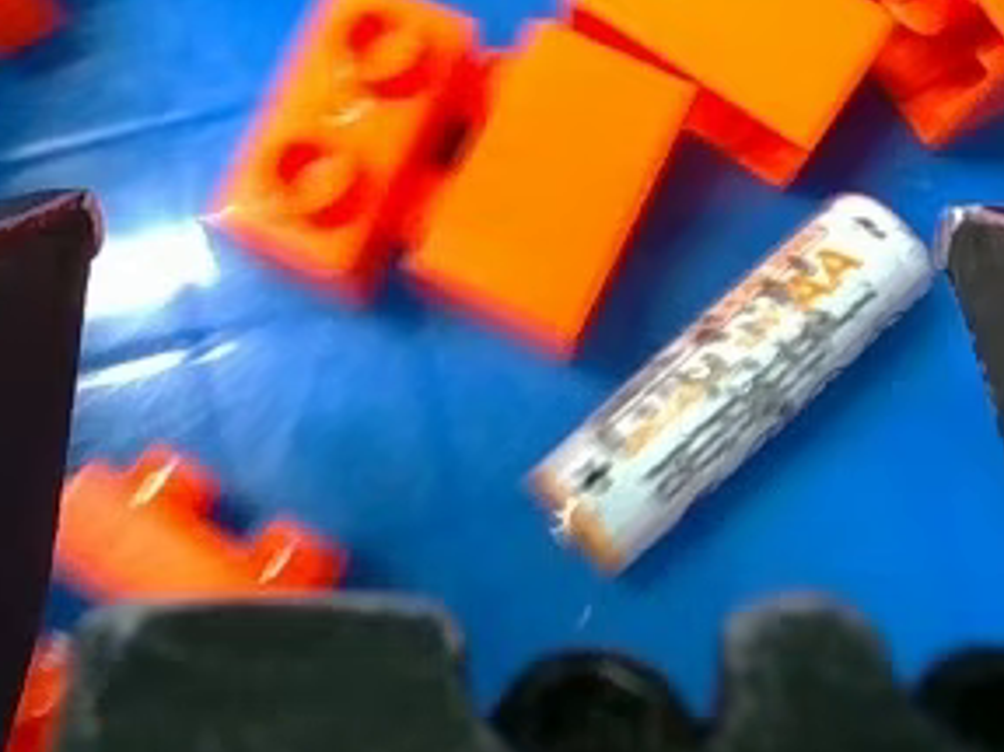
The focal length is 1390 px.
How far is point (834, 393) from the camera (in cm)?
14.7
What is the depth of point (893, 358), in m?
0.15
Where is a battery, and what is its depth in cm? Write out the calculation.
Location: (718, 389)
Edges: (558, 537), (902, 224)
Size in the image = sqrt((902 - 558)**2 + (537 - 224)**2) = 465 px
Actual size ~ 4.7 cm
Depth = focal length * actual size / size in the image = 1390 * 4.7 / 465 = 14.0 cm
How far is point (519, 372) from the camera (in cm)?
14.8
